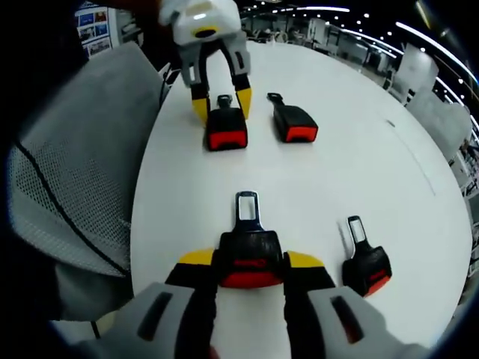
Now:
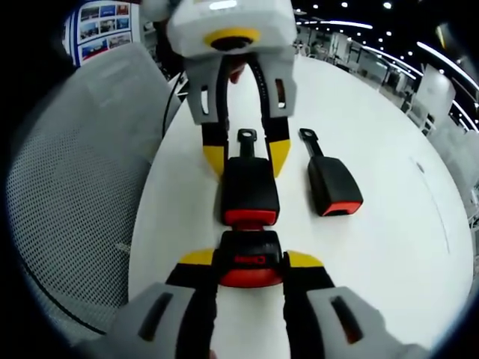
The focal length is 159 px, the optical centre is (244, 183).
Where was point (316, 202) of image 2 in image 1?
[280, 133]
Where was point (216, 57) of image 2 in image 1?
[198, 44]
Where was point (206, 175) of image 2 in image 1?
[195, 126]
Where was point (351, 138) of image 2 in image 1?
[315, 98]
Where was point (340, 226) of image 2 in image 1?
[301, 150]
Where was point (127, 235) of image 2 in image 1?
[133, 180]
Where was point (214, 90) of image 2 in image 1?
[197, 64]
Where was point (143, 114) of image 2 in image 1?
[142, 95]
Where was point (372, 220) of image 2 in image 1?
[335, 149]
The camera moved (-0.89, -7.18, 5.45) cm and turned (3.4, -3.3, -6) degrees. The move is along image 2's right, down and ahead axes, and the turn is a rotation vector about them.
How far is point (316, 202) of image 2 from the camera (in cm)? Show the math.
Same point in image 1: (280, 133)
Lens distortion: too large to triangulate
Depth by eye ≈ 16.0 cm
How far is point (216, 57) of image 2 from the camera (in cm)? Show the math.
Same point in image 1: (198, 44)
Lens distortion: too large to triangulate
Depth by eye ≈ 9.5 cm
